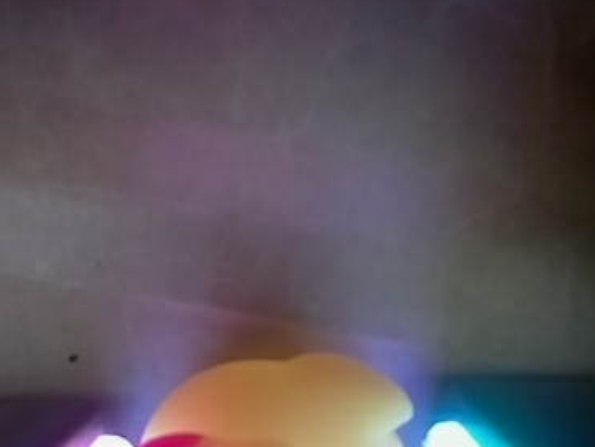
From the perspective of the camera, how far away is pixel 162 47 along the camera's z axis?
54 mm

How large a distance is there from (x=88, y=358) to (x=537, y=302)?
56mm

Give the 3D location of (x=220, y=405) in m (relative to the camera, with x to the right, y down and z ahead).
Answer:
(-0.009, 0.022, 0.062)

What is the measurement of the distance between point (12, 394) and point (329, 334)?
40 millimetres

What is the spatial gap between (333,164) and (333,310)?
0.058 ft

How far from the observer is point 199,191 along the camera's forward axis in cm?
6.1

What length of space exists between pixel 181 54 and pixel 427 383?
0.160ft

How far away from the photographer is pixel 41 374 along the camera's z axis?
6.1cm

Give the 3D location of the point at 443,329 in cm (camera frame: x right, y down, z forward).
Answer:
(1.8, 1.3, 6.7)

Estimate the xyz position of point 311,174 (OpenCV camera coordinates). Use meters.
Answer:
(0.002, -0.006, 0.061)

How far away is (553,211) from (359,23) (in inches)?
1.26

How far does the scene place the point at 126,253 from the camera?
0.061 m

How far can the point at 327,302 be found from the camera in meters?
0.065

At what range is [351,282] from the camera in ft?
0.213

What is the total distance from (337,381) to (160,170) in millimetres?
33

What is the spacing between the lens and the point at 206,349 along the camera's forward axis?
2.51 inches

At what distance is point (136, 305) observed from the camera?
0.203ft

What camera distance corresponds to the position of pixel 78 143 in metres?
0.058
